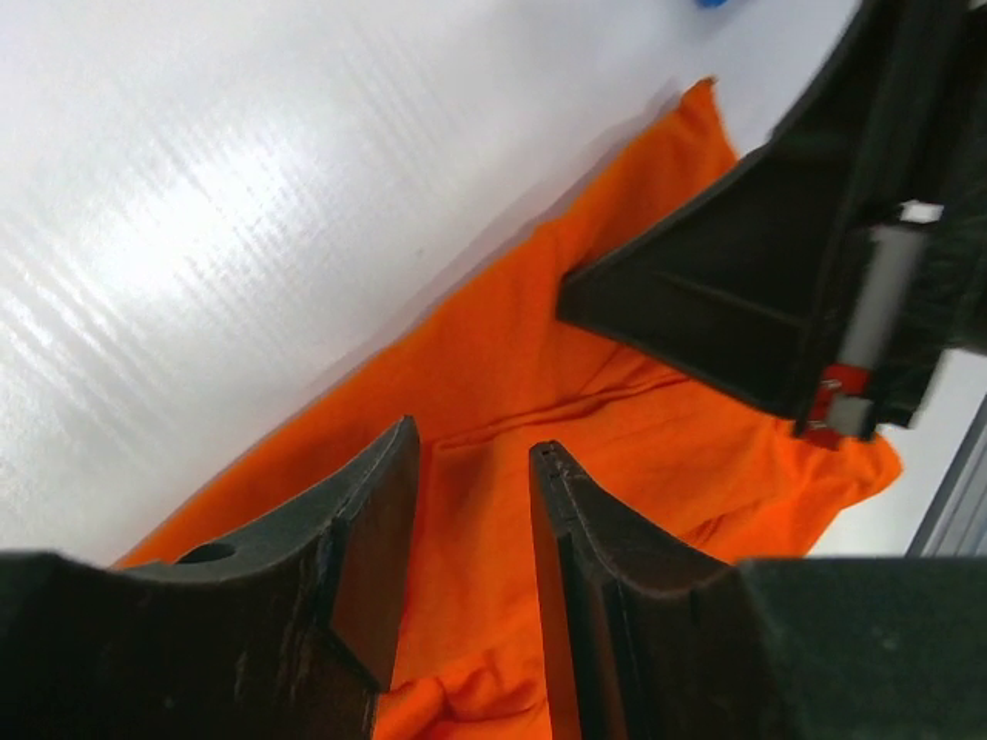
Query: how far away is the orange t-shirt at (x=495, y=378) from the camera in this shot
[A] 832 mm
[B] 87 mm
[C] 185 mm
[D] 393 mm
Result: C
Query: Q: lateral offset of the orange t-shirt at (x=495, y=378) from the end effector's fingertips. Use millimeters. A rough figure will do.
Result: 6 mm to the right
